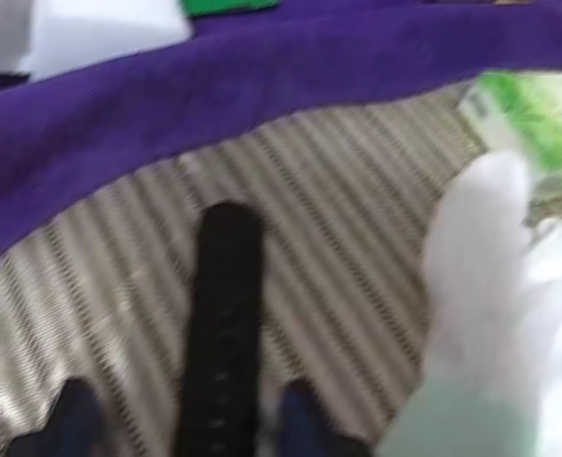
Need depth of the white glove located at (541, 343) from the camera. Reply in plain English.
13.1 cm or so.
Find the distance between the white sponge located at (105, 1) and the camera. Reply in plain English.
It's 15.3 cm away.
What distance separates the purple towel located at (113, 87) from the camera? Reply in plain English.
I'd estimate 13.8 cm.
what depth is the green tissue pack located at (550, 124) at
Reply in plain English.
I'd estimate 19.0 cm.
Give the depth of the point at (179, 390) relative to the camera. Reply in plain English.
It's roughly 12.3 cm from the lens.
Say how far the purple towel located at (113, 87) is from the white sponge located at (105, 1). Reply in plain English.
4.1 cm
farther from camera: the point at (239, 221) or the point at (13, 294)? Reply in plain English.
The more distant is the point at (239, 221).
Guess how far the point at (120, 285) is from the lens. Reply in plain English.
Roughly 13.9 cm from the viewpoint.
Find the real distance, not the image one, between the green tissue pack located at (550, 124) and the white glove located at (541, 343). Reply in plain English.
Close to 10.3 cm.
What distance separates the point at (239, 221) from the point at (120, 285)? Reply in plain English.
The distance is about 4.2 cm.
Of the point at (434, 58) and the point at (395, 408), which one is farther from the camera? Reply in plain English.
Probably the point at (434, 58).
